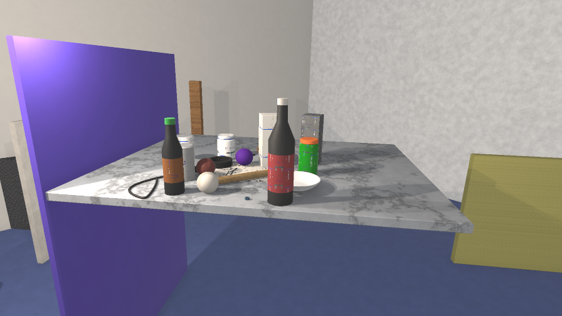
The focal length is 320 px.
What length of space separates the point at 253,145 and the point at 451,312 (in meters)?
1.467

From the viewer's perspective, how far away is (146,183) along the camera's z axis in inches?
41.47

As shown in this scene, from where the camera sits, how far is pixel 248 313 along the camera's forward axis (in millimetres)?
1750

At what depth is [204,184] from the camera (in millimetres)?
948

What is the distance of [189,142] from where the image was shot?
1255mm

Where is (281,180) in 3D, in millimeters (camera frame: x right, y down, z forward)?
(3, 64, 883)

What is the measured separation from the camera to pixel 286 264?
7.218ft

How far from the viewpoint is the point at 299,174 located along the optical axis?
3.637 feet

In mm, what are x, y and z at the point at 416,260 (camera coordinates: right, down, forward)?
(977, 741, 2284)

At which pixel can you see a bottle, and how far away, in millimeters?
(172,160), 930 millimeters

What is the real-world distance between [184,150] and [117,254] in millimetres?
641

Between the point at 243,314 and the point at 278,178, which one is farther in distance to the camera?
the point at 243,314

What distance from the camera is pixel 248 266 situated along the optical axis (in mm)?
2161

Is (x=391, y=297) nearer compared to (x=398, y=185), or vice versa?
(x=398, y=185)

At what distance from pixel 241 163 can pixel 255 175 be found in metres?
0.157

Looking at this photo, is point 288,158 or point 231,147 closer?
point 288,158

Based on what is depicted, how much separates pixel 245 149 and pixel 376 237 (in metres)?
1.766

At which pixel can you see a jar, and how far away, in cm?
[308, 155], 112.8 cm

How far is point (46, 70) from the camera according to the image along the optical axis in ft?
3.077
